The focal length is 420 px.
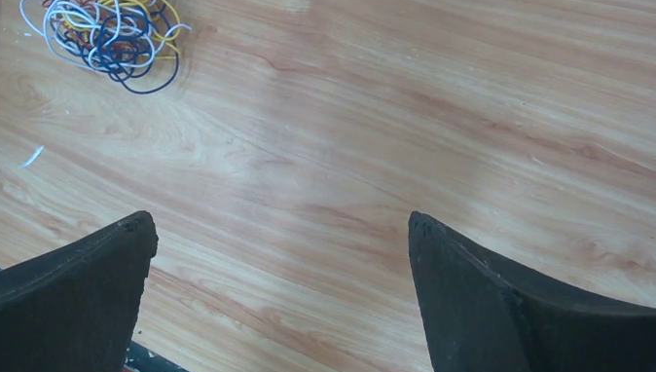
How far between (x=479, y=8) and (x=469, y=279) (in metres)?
0.223

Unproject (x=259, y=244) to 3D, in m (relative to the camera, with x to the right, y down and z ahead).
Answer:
(-0.051, 0.044, 0.308)

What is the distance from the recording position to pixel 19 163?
347 mm

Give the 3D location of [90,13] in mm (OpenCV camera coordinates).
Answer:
(-164, -119, 270)

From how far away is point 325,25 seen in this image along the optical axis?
0.935ft

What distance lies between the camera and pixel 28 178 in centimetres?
34.6

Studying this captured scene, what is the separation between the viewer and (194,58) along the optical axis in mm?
306

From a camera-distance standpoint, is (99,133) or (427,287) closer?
(427,287)

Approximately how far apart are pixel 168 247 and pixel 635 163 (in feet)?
1.047

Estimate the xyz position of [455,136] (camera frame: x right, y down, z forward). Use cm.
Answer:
(8.2, -3.2, 27.5)

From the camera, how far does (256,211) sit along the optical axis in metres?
0.307

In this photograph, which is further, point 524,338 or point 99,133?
point 99,133

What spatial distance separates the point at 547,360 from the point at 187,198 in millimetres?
287

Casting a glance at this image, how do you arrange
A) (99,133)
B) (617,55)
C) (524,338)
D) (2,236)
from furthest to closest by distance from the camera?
(2,236) > (99,133) > (617,55) > (524,338)

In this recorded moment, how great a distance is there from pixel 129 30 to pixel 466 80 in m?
0.231

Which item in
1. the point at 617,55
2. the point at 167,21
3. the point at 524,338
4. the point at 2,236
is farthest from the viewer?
the point at 2,236

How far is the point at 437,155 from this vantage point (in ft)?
0.914

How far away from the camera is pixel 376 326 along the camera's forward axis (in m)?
0.297

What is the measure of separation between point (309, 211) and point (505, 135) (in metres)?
0.137

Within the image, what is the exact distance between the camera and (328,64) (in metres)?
0.287

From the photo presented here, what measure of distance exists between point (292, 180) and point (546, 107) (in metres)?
0.168

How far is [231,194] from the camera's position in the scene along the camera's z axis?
1.015 ft

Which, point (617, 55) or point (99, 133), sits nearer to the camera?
point (617, 55)
